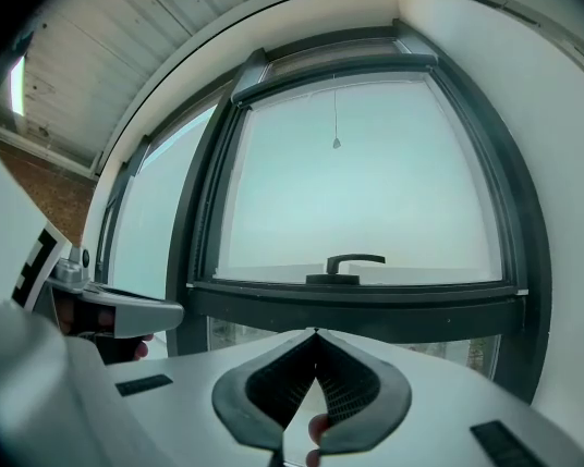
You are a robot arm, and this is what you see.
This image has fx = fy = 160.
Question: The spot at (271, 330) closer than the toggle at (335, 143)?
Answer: Yes

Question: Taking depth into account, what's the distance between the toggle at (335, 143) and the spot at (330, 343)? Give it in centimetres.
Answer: 52.2 cm

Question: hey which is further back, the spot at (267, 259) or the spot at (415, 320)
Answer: The spot at (267, 259)

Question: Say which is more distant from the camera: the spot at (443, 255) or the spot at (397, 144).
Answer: The spot at (397, 144)

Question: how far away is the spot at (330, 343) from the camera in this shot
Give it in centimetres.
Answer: 8.4 cm

